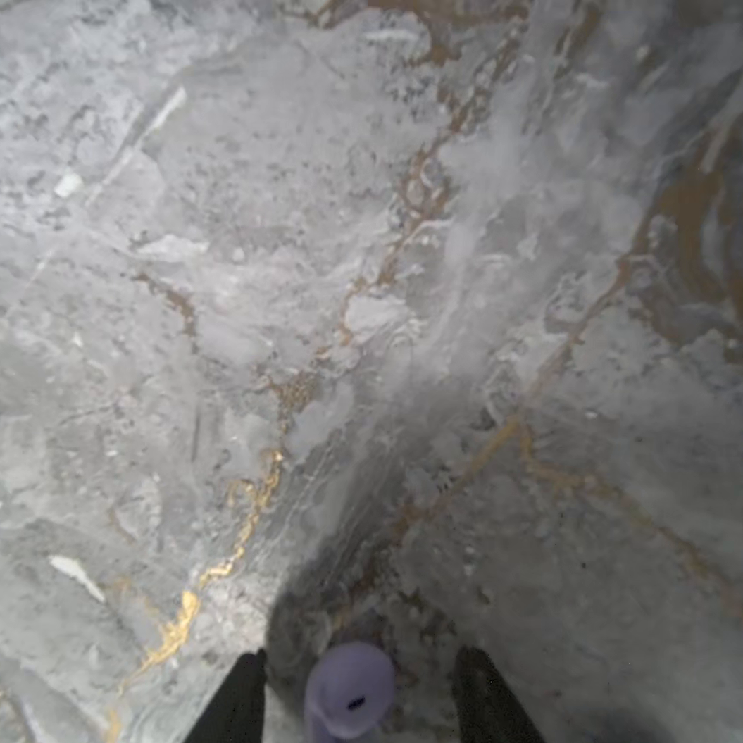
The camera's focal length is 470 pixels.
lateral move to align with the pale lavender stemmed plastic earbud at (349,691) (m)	left 0.001
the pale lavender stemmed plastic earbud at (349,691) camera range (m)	0.092
